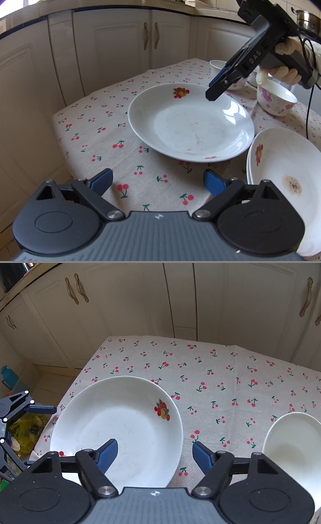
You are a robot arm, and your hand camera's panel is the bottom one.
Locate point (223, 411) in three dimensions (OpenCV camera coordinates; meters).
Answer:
(0.084, 0.024, 0.208)

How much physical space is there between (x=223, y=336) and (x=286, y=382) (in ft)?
1.169

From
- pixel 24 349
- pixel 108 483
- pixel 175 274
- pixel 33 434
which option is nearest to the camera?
pixel 108 483

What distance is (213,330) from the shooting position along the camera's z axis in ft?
1.699

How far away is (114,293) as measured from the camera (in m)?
0.502

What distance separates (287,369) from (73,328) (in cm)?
88.2

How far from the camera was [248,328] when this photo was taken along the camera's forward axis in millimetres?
456

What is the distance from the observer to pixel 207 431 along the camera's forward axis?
0.197 metres

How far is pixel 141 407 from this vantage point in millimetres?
227

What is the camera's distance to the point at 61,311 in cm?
62.3

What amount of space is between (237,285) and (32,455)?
2.077 ft

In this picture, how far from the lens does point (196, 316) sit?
1.638 ft

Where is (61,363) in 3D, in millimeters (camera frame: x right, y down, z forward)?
(-733, -240, 1047)

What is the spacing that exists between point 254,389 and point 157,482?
7.37 inches

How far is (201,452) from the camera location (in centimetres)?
10.6

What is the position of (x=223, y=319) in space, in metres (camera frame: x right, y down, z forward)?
(0.204, -0.244, 0.470)

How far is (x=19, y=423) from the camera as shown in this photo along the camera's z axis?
76.2cm

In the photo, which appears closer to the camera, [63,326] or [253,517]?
[253,517]

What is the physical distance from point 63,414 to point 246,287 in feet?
1.750

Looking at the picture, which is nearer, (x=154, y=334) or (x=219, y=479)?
(x=219, y=479)

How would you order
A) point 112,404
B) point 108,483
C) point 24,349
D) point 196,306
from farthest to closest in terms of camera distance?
point 24,349
point 196,306
point 112,404
point 108,483

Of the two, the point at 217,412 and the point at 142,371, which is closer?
the point at 217,412

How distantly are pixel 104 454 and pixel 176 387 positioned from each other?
0.163m
